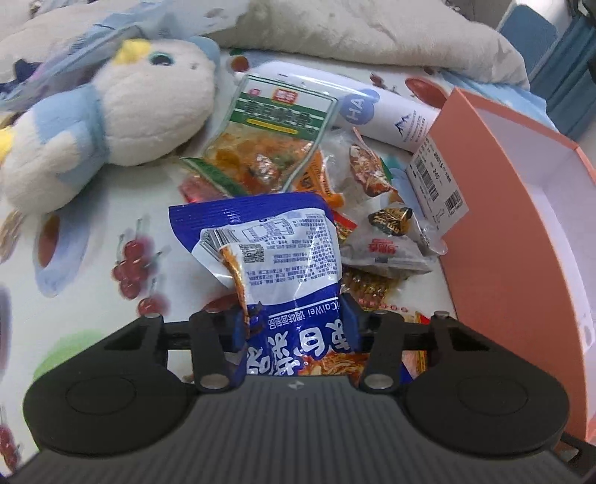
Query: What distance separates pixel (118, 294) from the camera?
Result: 17.8 centimetres
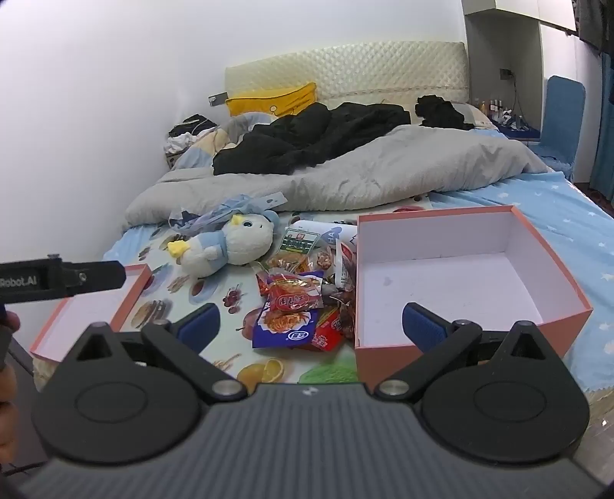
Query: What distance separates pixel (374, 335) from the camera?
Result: 43.9 centimetres
